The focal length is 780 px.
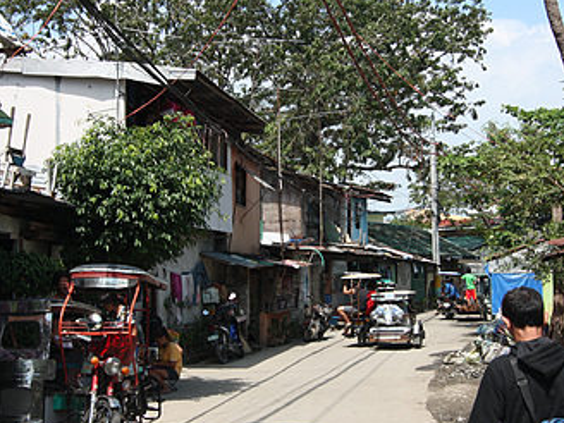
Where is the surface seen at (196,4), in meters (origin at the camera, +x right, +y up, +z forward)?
(-3.66, 8.93, 33.97)

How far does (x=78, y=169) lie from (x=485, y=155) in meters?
7.89

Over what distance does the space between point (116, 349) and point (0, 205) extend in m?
3.58

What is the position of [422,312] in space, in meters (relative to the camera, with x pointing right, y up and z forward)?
(8.28, -5.94, 46.00)

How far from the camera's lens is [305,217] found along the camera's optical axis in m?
32.7

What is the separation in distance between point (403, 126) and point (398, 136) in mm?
935

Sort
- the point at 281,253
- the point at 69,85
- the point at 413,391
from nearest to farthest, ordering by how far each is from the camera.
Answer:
the point at 413,391 < the point at 69,85 < the point at 281,253

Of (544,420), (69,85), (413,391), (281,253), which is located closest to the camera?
(544,420)

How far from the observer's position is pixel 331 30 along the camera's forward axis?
36.6 meters

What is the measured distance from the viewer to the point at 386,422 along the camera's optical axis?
38.3 feet

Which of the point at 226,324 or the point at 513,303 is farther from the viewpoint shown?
the point at 226,324

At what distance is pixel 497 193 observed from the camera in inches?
635

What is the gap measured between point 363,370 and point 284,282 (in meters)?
11.0

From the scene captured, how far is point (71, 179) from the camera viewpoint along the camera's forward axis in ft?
44.6

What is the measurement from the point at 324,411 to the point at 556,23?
7267mm

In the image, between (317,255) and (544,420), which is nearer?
(544,420)

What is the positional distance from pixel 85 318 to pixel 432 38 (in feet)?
98.3

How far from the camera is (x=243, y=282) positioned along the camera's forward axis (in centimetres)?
2495

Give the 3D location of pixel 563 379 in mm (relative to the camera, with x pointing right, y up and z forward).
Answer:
(1364, -813, 3762)

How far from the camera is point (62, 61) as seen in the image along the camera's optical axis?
17892 mm

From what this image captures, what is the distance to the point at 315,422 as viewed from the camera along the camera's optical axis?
1155cm

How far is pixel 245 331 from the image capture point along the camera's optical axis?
76.0 feet

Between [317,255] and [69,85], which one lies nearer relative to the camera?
[69,85]
